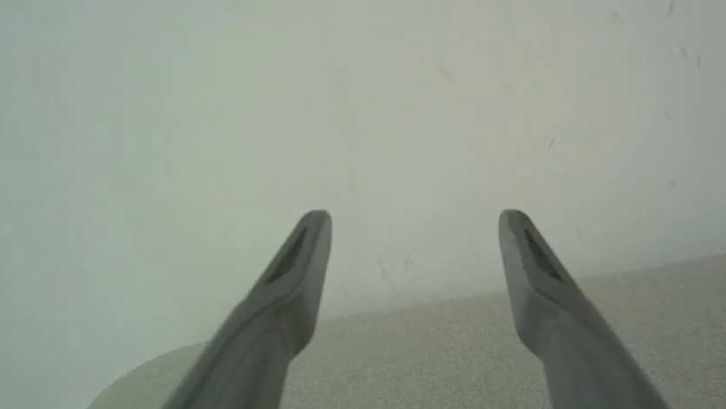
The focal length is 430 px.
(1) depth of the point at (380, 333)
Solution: Looks like 41.8 cm.
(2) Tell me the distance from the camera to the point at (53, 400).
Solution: Around 75.0 cm.
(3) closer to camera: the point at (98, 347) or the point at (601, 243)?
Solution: Should be the point at (601, 243).
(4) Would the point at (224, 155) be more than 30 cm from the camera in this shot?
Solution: yep
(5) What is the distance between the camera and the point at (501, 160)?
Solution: 51.0 cm.
